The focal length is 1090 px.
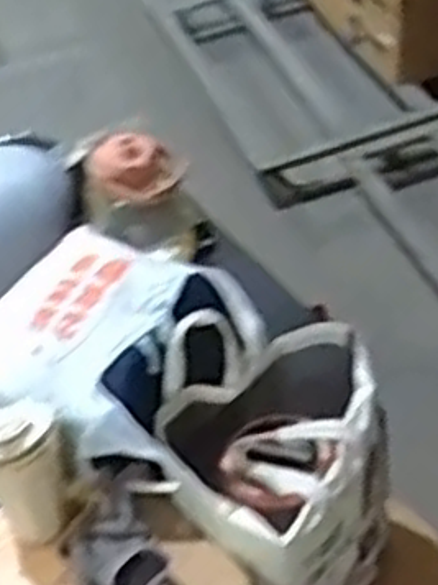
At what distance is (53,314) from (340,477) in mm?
358

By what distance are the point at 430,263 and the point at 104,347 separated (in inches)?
47.28

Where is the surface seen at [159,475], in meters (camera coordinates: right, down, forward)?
(-0.062, 0.193, 1.146)

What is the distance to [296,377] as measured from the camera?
4.309 ft

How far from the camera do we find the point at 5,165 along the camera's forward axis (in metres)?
1.45

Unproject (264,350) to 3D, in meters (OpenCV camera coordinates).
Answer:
(0.050, 0.065, 1.213)

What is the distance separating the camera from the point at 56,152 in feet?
4.70

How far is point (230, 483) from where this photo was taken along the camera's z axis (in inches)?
46.83

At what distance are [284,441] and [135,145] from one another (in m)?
0.42

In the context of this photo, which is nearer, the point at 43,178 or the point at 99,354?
the point at 99,354

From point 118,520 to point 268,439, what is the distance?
18.9 cm

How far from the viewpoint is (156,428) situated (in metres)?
1.17

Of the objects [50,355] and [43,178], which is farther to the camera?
[43,178]

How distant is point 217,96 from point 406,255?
85.3 centimetres

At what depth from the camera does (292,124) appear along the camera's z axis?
2768 millimetres

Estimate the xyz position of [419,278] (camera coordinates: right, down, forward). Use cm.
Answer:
(39.2, -2.6, 220.9)

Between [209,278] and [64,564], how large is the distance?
345mm

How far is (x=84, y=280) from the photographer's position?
1216 mm

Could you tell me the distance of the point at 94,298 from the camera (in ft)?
3.96

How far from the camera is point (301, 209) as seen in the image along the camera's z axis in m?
2.42
